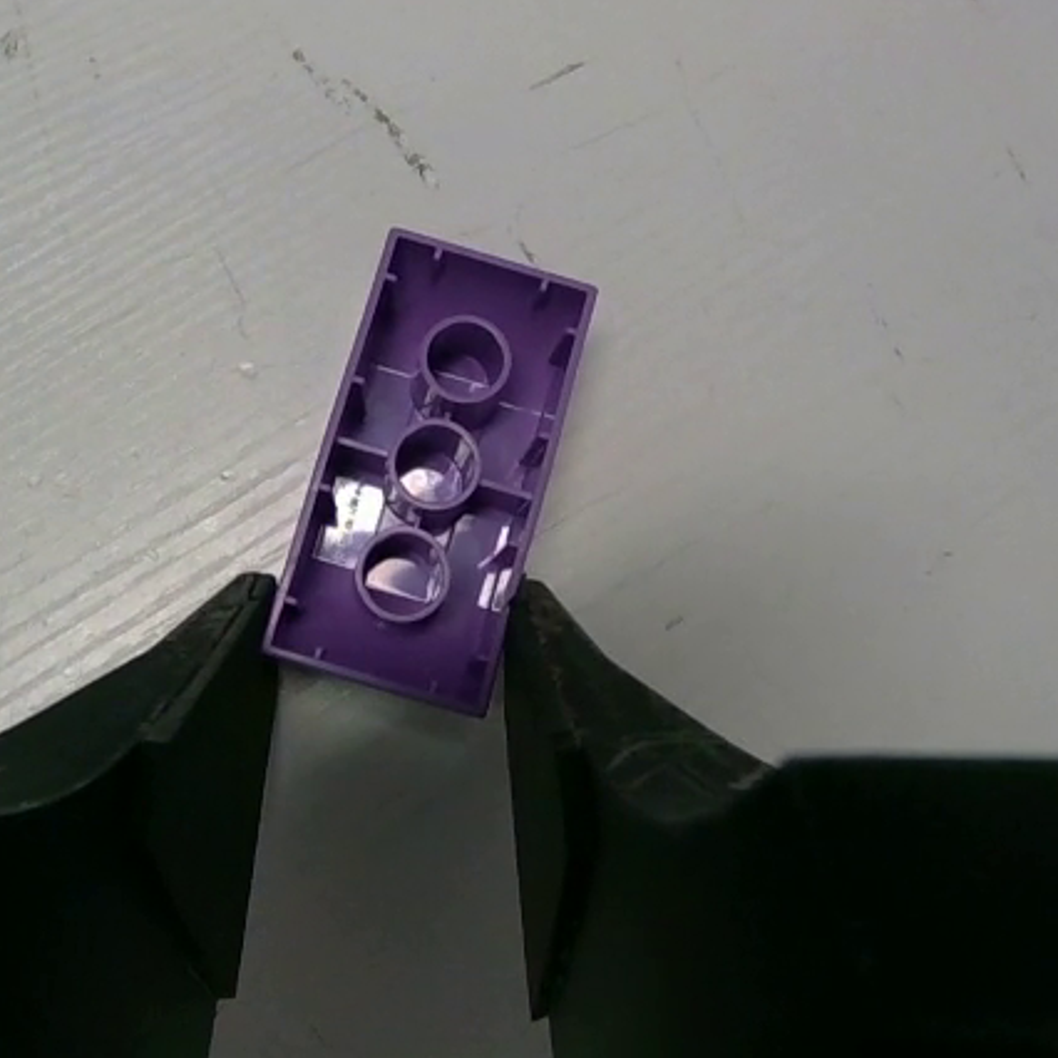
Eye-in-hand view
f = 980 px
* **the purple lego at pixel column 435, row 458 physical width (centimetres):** 3
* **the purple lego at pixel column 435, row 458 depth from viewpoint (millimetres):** 143
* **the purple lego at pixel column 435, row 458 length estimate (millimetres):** 64
